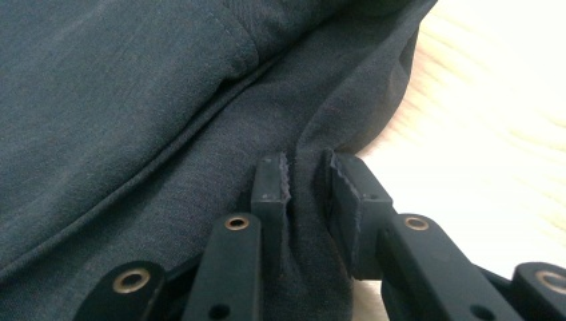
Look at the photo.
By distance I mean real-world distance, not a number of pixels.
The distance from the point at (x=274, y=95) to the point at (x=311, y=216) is 2 inches.
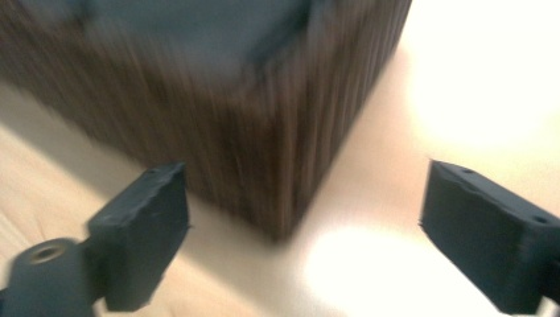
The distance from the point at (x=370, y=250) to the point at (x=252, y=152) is 4 inches.
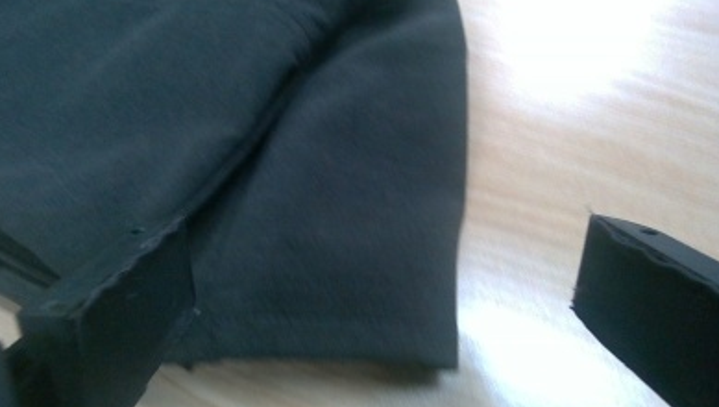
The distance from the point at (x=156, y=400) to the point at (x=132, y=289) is 3 inches.
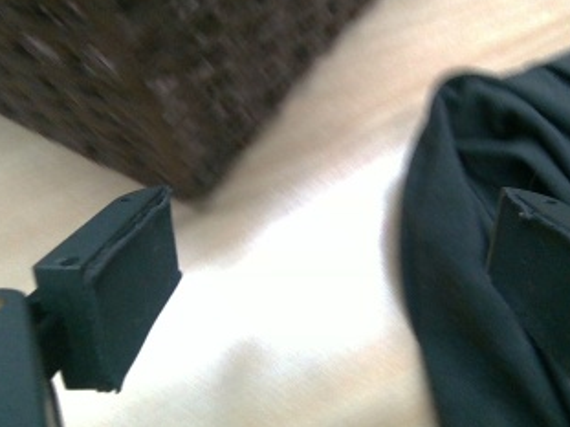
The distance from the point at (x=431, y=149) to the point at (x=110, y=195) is 6 inches.
